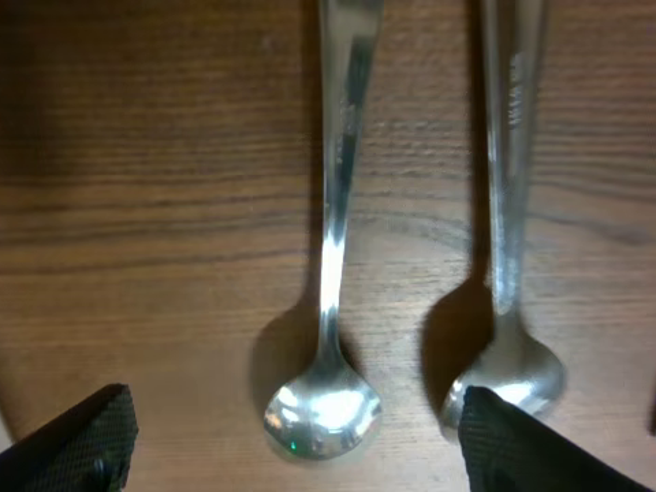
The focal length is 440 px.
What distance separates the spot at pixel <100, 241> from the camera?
It's about 132 mm away.
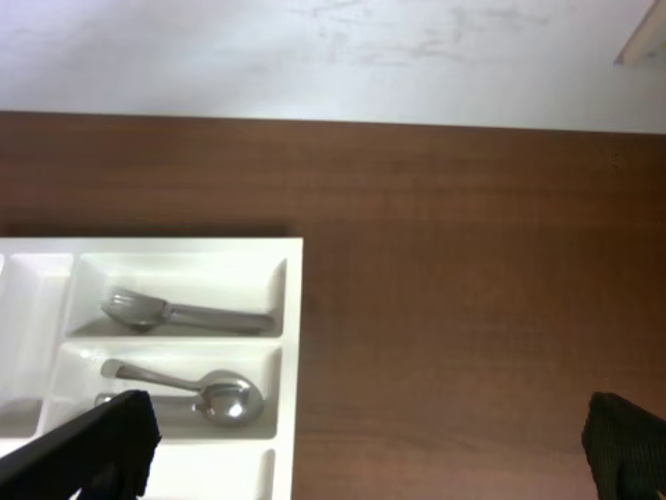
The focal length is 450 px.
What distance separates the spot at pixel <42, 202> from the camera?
It's about 627 mm away.
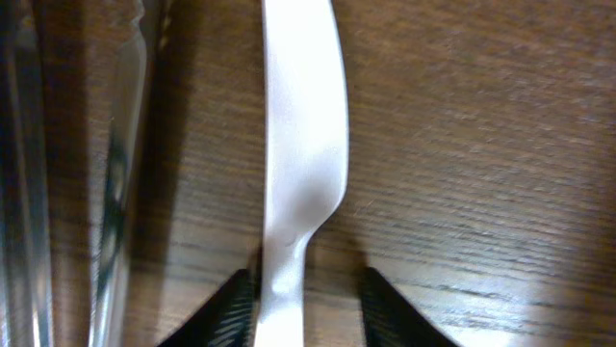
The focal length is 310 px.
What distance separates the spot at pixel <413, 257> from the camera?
It's about 97 mm away.
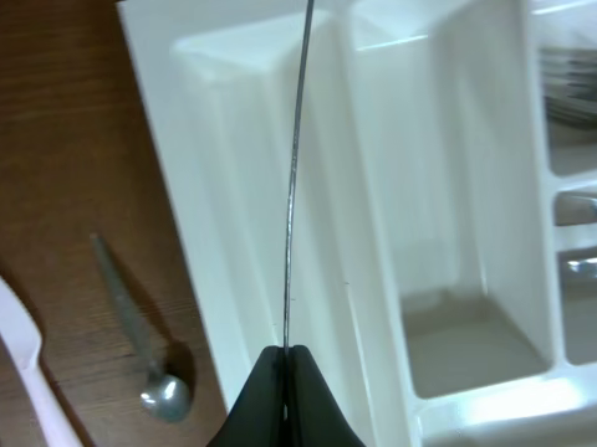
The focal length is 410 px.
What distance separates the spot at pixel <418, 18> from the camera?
It's about 200 mm away.
